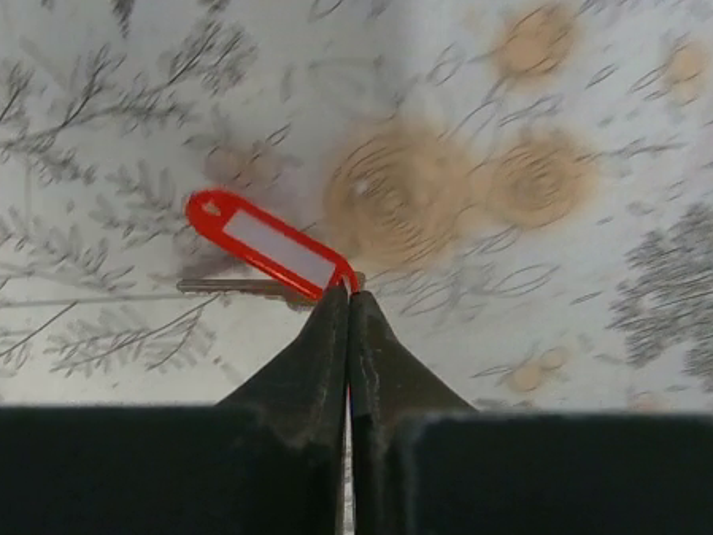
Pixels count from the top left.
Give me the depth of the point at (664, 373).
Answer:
8.4 inches
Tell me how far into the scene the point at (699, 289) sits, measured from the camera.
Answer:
7.9 inches
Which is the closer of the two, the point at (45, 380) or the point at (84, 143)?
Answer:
The point at (84, 143)
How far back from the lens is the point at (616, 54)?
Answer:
6.5 inches
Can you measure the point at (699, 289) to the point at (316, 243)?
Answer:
4.9 inches
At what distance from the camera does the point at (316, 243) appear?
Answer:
6.9 inches
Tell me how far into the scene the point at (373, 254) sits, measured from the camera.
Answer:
7.1 inches
